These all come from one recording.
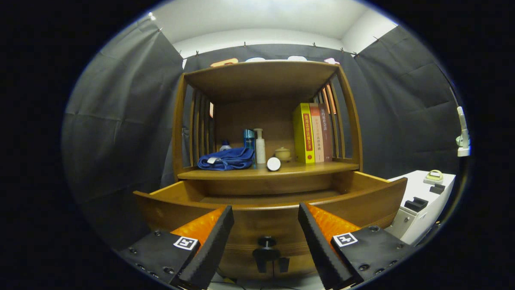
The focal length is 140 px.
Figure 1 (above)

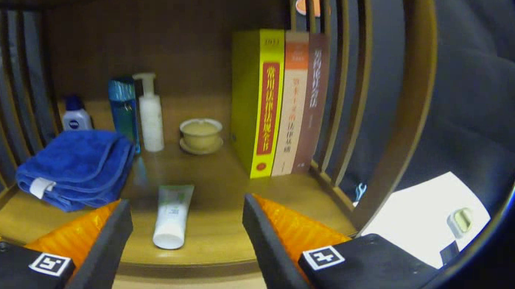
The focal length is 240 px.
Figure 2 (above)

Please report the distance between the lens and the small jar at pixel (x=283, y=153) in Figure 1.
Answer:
Looks like 66.0 cm.
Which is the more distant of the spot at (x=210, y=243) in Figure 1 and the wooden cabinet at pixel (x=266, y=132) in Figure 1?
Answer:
The more distant is the wooden cabinet at pixel (x=266, y=132) in Figure 1.
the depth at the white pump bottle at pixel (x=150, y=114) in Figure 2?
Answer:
Roughly 44.0 cm from the viewpoint.
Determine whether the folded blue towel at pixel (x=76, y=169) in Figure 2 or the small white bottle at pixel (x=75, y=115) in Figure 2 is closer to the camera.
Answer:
The closer one is the folded blue towel.
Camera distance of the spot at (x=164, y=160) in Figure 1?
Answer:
Depth: 91.4 cm.
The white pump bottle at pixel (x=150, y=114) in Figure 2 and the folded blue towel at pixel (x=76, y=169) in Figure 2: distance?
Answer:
Around 20.4 cm.
